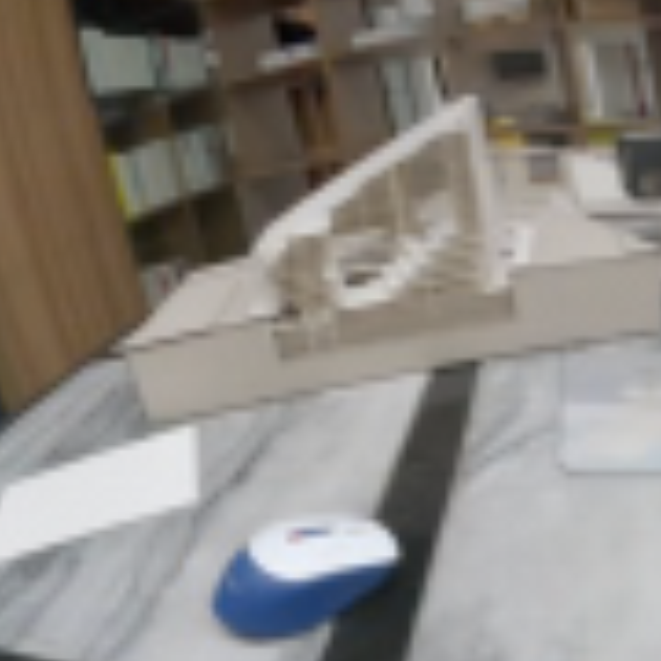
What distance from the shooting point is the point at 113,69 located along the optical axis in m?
2.225

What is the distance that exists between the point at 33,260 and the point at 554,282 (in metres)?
1.615

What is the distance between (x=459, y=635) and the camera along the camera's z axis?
29.2cm

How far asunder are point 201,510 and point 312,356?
0.678 feet

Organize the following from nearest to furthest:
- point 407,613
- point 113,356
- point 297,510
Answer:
1. point 407,613
2. point 297,510
3. point 113,356

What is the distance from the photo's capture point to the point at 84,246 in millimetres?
2002

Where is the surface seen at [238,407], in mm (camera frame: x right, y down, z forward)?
(-92, 75, 636)

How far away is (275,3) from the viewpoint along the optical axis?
3.377 m

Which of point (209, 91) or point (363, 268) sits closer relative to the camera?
point (363, 268)

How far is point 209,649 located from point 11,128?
1843mm

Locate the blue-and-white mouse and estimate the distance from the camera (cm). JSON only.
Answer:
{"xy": [312, 561], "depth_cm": 33.1}

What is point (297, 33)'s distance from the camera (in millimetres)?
3999

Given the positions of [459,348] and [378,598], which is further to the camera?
[459,348]

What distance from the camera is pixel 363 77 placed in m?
3.190

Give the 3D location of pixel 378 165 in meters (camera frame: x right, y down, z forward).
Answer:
(0.046, -0.168, 0.631)

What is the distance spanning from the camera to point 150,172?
2.399 m

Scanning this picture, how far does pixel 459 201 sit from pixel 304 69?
8.817 feet

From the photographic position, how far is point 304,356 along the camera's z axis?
0.620 metres
